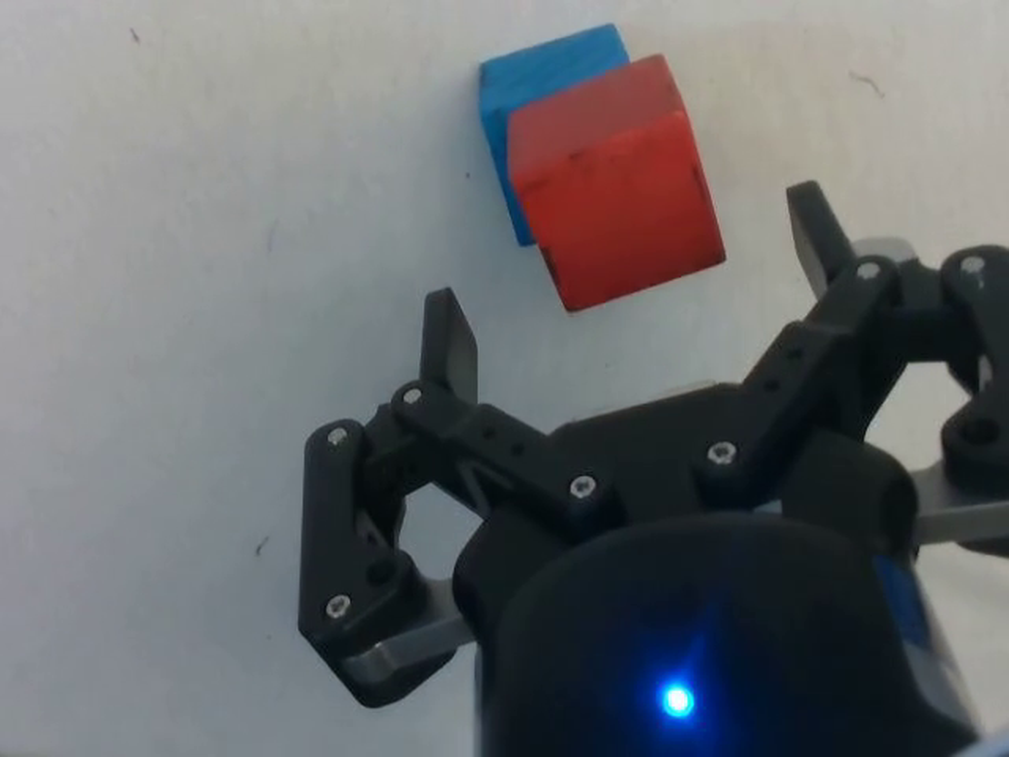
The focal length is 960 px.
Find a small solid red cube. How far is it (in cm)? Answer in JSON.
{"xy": [604, 161], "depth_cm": 24.8}
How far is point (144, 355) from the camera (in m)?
0.412
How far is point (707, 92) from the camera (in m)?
0.346
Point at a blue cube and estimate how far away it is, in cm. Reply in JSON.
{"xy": [530, 74], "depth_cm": 31.1}
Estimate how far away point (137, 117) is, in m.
0.351
